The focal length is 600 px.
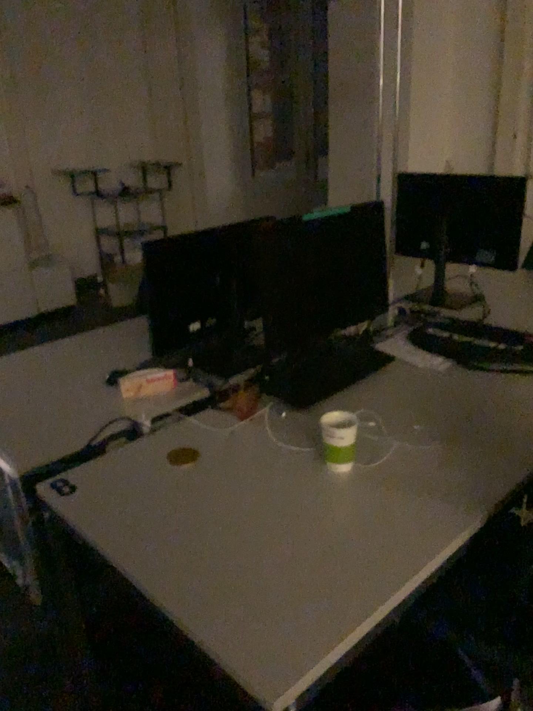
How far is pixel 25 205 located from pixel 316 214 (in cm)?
376

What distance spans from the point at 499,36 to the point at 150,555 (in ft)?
12.1

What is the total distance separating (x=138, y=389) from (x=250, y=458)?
507mm

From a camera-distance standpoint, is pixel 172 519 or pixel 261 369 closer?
pixel 172 519

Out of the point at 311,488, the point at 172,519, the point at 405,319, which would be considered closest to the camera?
the point at 172,519

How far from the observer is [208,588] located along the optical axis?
104 cm

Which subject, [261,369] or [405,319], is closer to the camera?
[261,369]

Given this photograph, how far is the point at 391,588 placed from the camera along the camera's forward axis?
1018mm

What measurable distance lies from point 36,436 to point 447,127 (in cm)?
334

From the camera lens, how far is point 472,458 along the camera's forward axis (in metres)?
1.43

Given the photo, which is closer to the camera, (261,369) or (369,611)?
(369,611)

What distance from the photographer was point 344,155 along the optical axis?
3.34 metres

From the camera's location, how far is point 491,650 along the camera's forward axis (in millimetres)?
1395

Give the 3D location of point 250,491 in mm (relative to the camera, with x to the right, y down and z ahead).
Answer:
(-35, 323, 1340)

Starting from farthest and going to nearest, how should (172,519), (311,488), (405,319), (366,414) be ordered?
(405,319) → (366,414) → (311,488) → (172,519)

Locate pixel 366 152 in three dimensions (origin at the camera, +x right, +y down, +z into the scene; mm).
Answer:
(569, -1096, 3355)

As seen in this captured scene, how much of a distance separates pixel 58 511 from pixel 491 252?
1.85m

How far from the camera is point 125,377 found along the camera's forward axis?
6.16ft

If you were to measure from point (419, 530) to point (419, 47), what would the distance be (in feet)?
10.7

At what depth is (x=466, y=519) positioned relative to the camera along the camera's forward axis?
1.20 meters

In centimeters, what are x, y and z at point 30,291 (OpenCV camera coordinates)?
(-194, -46, 493)

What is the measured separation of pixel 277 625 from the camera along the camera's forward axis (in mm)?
960

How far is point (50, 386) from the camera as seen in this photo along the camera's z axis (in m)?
1.90
